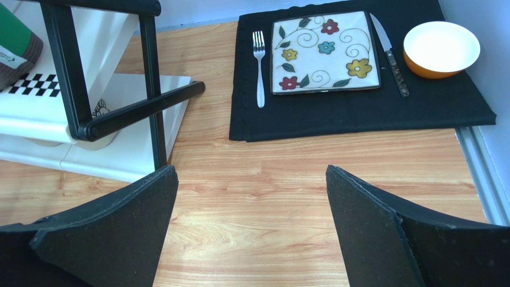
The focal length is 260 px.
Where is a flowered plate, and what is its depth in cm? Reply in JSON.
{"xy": [323, 49], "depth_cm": 55.1}
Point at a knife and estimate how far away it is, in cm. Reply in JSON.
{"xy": [381, 33], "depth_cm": 54.8}
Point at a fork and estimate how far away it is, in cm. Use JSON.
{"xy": [259, 46], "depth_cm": 59.1}
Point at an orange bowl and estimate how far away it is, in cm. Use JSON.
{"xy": [441, 46], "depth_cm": 46.6}
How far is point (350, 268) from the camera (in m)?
0.11
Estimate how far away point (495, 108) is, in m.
0.43
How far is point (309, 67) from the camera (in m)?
0.54
